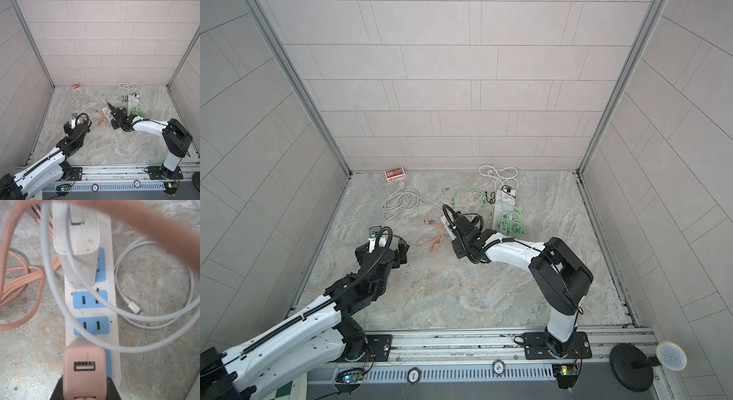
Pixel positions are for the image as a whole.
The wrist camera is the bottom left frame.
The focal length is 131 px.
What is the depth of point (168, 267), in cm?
16.1
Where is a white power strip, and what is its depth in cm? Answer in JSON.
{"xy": [78, 302], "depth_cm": 12.7}
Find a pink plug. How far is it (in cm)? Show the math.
Position in the image: (84, 367)
Endpoints: (63, 377), (106, 377)
Apparent span = 106 - 63 = 43 px
Actual span ~ 2.5 cm
Distance from the camera = focal length * actual span / apparent span = 131 * 2.5 / 43 = 7.6 cm
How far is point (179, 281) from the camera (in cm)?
15.9
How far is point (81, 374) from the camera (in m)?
0.075
